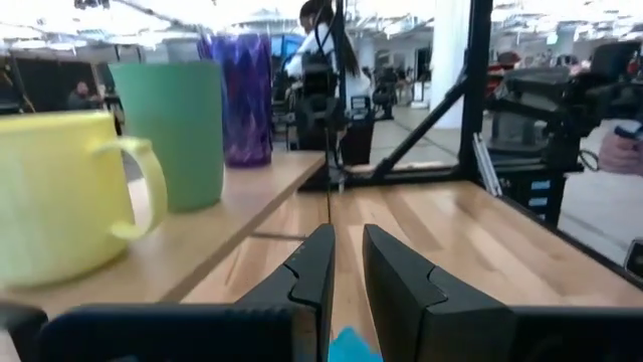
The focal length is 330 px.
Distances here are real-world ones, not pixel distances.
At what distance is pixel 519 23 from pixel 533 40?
0.304 meters

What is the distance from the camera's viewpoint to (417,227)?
55.1cm

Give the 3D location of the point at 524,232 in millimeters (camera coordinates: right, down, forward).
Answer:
(317, 77, 510)

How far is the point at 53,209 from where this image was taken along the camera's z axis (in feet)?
0.555

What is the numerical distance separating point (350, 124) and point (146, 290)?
0.484m

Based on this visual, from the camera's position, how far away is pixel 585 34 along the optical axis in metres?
4.244

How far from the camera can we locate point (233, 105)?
38.1 centimetres

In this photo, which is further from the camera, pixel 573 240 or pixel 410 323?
pixel 573 240

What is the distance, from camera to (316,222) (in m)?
0.597

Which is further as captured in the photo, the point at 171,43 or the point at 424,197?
the point at 171,43

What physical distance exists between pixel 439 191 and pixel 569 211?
256.2cm

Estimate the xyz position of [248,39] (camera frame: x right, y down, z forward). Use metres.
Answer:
(-0.085, -0.162, 0.364)

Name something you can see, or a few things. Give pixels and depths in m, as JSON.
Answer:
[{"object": "cup", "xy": [172, 132], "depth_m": 0.253}, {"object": "tumbler", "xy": [239, 96], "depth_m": 0.378}, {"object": "mug", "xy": [60, 196], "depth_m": 0.170}]

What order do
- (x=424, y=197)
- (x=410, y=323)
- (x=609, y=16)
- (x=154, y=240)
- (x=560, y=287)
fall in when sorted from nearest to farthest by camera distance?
(x=410, y=323), (x=154, y=240), (x=560, y=287), (x=424, y=197), (x=609, y=16)

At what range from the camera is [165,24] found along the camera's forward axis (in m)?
4.784

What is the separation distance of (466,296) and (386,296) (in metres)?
0.023

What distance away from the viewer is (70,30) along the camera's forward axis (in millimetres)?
4535

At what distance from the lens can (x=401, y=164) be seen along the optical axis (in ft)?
2.721
